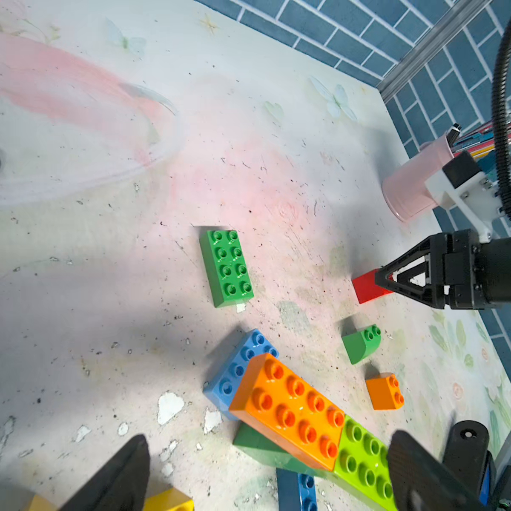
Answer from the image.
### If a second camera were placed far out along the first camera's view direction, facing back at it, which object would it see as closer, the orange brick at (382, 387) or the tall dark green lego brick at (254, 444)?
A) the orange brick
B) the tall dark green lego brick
A

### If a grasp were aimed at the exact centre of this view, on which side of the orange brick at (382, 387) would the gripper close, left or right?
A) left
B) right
A

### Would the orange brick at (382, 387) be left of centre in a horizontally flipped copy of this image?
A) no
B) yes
B

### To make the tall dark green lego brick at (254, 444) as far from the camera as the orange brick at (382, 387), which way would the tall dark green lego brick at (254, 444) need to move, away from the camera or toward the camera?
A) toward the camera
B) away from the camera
B

